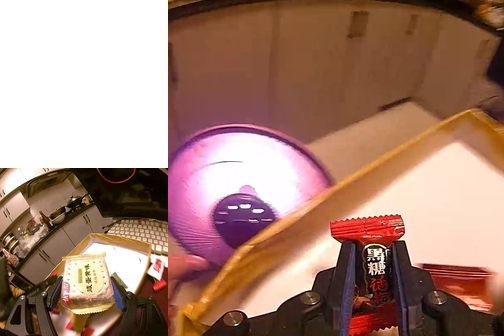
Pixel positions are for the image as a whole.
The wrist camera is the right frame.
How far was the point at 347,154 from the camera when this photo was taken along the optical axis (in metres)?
1.32

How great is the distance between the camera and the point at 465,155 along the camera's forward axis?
0.26 m

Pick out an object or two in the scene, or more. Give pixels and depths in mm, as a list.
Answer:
- gold-rimmed box (406, 155): 197 mm
- purple round lid (239, 176): 481 mm
- small red candy (372, 271): 104 mm

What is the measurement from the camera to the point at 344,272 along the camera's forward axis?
0.293ft

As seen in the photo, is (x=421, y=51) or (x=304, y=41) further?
(x=421, y=51)

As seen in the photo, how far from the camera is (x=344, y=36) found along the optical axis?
970 millimetres

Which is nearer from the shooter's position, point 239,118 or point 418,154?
point 418,154

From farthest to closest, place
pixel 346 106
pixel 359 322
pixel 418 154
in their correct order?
pixel 346 106 → pixel 418 154 → pixel 359 322

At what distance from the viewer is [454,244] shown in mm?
179

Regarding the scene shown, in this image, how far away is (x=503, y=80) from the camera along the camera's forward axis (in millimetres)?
320

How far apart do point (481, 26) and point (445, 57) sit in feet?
1.07

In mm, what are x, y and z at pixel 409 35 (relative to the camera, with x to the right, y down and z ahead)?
(379, -737, 1228)

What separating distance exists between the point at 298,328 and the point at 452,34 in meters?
1.69

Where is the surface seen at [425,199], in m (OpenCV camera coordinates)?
(0.075, 0.027, 0.206)

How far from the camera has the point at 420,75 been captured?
156.0 centimetres

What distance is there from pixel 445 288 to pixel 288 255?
3.70 inches

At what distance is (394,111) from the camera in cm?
165.7

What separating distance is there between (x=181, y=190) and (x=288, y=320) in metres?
0.51
